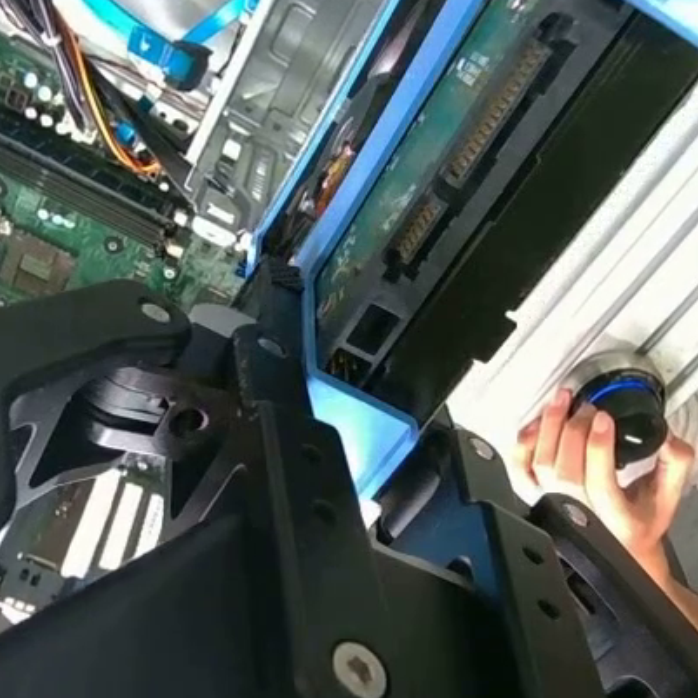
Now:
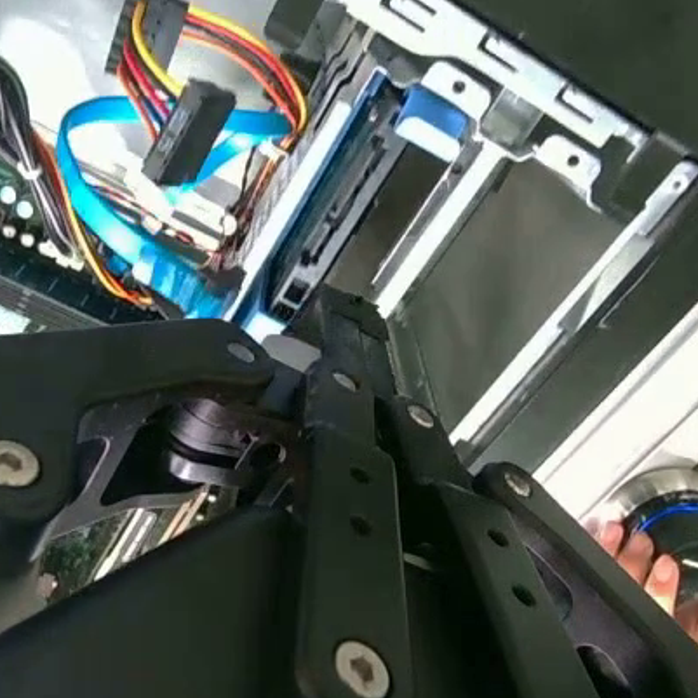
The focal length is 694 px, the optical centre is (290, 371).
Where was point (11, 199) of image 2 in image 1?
[33, 84]
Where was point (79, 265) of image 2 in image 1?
[91, 139]
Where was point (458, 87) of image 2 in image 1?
out of view
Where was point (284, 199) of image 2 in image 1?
[253, 25]
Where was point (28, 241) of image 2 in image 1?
[47, 121]
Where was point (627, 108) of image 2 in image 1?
out of view
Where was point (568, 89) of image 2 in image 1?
out of view
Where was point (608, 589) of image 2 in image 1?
on the gripper
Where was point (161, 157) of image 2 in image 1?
out of view
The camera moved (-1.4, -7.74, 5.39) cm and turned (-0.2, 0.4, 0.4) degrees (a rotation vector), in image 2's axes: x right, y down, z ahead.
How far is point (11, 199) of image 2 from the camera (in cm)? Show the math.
Match in image 1: (33, 84)
Lens distortion: small
With the camera's turn undone = (33, 84) rotated by (0.2, -0.4, -0.4) degrees = (25, 82)
Parallax in y = 82 - 199 = -117 px
Pixels from centre = 82 - 371 = -289 px
Depth = (focal length * move down - pixels from centre * move ahead) / parallax = (694 * (-7.74) - (-289) * 5.39) / (-117) = (-5371.56 - (-1557.71)) / (-117) = -3813.85 / (-117) = 32.6 cm
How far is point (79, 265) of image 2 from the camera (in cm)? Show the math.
Match in image 1: (91, 139)
Lens distortion: small
With the camera's turn undone = (91, 139) rotated by (0.2, -0.4, -0.4) degrees = (84, 137)
Parallax in y = 137 - 265 = -128 px
Pixels from centre = 137 - 371 = -234 px
Depth = (focal length * move down - pixels from centre * move ahead) / parallax = (694 * (-7.74) - (-234) * 5.39) / (-128) = (-5371.56 - (-1261.26)) / (-128) = -4110.3 / (-128) = 32.1 cm
